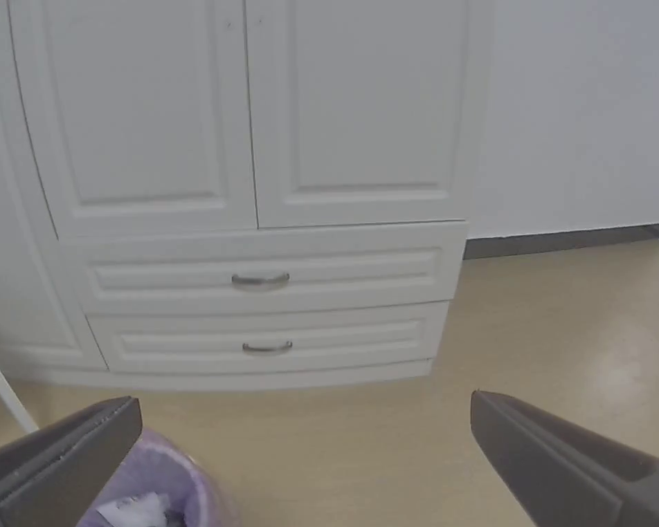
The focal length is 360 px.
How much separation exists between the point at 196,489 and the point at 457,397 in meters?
0.652

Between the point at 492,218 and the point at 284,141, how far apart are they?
1.039 meters

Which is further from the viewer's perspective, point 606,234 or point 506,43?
point 606,234

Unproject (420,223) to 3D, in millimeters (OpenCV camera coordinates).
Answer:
(169, -72, 656)

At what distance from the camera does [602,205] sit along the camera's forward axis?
1347 mm

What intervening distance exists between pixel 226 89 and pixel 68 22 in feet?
0.940

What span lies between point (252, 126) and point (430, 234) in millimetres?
377

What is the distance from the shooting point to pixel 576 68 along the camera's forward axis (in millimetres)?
1022

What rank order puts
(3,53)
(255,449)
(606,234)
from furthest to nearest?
1. (606,234)
2. (255,449)
3. (3,53)

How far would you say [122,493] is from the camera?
457 mm

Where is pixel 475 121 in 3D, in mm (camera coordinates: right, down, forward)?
(256, -239, 568)

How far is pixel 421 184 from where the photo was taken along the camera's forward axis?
62.1cm

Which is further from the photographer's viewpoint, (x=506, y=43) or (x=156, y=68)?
(x=506, y=43)

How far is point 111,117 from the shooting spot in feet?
1.597

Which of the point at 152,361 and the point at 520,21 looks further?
the point at 520,21

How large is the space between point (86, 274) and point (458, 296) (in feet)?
3.569

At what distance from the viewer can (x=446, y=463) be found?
0.704 meters

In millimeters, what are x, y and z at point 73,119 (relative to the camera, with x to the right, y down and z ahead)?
(-424, -231, 477)

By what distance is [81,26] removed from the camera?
0.401 meters

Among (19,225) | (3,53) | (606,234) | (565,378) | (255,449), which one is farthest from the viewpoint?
(606,234)

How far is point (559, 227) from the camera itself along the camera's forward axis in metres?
1.378

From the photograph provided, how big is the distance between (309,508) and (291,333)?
0.355 meters

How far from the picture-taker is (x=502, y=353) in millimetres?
974
